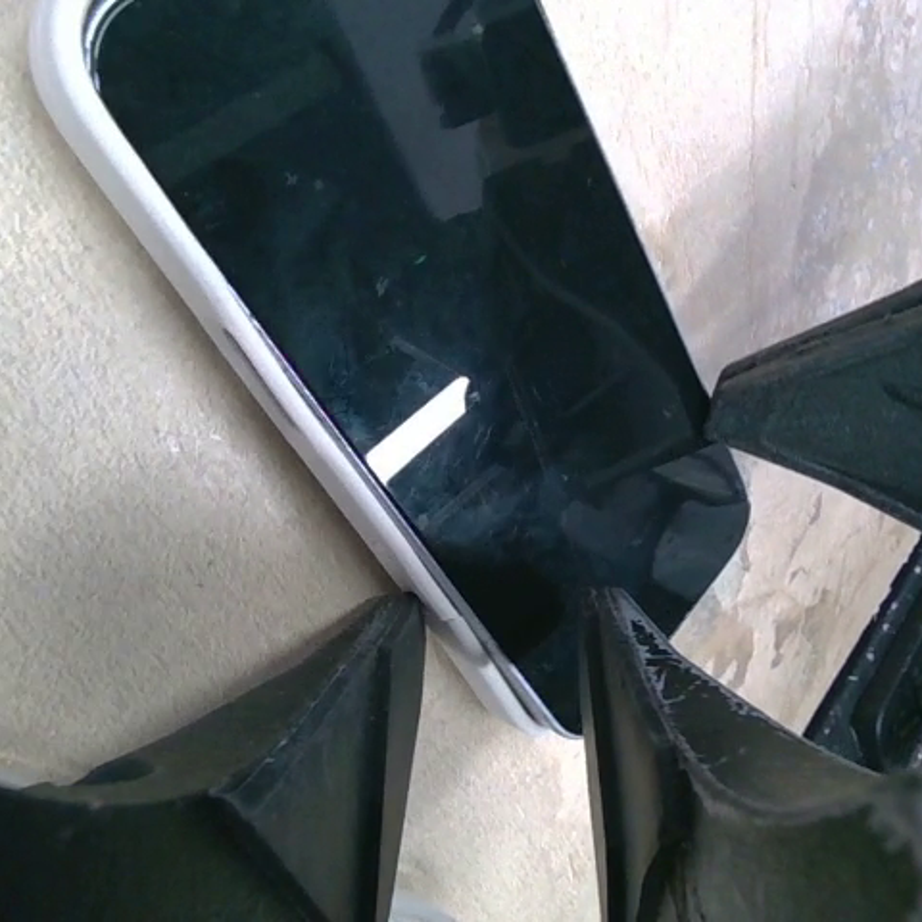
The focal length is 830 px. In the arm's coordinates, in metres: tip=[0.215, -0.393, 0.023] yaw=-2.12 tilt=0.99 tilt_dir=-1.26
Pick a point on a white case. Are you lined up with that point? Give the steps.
White case: at (383, 536)
Going straight down, the gripper lands at: (498, 606)
Error right in the picture: about -0.022 m
Error up in the picture: about 0.016 m
Picture right, in the arm's axes = (cos(yaw), sin(yaw)) = (cos(-2.12), sin(-2.12)) = (-0.522, -0.853)
Picture up, in the arm's axes = (-sin(yaw), cos(yaw)) = (0.853, -0.522)
Move = error right * picture right + error up * picture up = -0.022 * (-0.522, -0.853) + 0.016 * (0.853, -0.522) = (0.025, 0.010) m
New position = tip + move = (0.215, -0.393) + (0.025, 0.010) = (0.240, -0.383) m
Length of the move = sqrt(0.025^2 + 0.010^2) = 0.027 m
Lined up (within 0.02 m)? 0.027 >= 0.02, so no
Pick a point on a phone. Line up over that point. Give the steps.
Phone: at (339, 152)
Going straight down, the gripper lands at: (498, 606)
Error right in the picture: about -0.031 m
Error up in the picture: about 0.074 m
Picture right, in the arm's axes = (cos(yaw), sin(yaw)) = (cos(-2.12), sin(-2.12)) = (-0.522, -0.853)
Picture up, in the arm's axes = (-sin(yaw), cos(yaw)) = (0.853, -0.522)
Move = error right * picture right + error up * picture up = -0.031 * (-0.522, -0.853) + 0.074 * (0.853, -0.522) = (0.079, -0.012) m
New position = tip + move = (0.215, -0.393) + (0.079, -0.012) = (0.294, -0.405) m
Length of the move = sqrt(0.079^2 + (-0.012)^2) = 0.080 m
Lined up before moving (within 0.02 m)? 0.080 >= 0.02, so no
